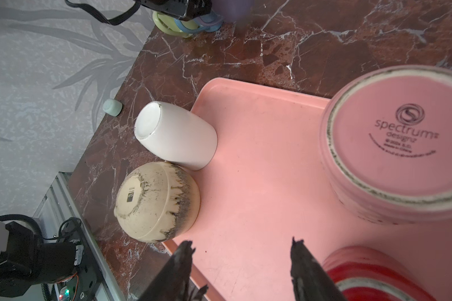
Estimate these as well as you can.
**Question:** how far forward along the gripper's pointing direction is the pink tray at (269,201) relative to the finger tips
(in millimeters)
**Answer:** 123 millimeters

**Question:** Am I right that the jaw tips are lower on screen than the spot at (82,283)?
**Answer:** No

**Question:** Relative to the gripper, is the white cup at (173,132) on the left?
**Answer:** Yes

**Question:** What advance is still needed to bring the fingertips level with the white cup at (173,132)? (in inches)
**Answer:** 6.4 inches

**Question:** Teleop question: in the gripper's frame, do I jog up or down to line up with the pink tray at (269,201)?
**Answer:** Down

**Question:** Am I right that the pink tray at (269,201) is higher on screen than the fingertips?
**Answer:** Yes

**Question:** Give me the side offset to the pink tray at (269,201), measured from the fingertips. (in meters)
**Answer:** Right: 0.036 meters

